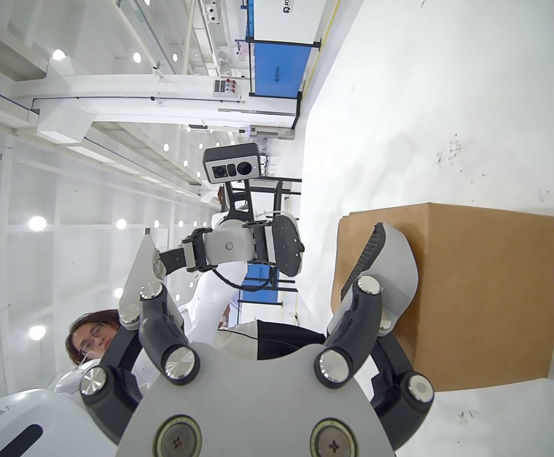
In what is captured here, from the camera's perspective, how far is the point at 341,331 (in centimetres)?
6.4

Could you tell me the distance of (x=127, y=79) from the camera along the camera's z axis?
10.170ft

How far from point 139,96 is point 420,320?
4222 mm

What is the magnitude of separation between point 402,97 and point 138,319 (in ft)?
0.98

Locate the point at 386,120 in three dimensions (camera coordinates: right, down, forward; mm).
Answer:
(148, -124, 249)

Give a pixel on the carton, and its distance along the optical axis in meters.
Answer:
[472, 294], 0.078 meters

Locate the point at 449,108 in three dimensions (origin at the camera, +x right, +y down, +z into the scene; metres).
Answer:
(0.148, -0.091, 0.155)

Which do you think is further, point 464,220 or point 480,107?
point 480,107

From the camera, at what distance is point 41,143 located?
3.02m

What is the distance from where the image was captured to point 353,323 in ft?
0.21

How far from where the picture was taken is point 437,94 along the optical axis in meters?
0.17

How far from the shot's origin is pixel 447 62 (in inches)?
6.09

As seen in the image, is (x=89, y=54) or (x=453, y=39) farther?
(x=89, y=54)

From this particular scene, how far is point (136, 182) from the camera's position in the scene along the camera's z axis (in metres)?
4.54

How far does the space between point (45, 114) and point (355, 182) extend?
14.623ft

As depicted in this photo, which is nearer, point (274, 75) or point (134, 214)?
point (274, 75)

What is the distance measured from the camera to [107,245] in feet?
13.44

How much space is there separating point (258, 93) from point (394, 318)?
3775 millimetres
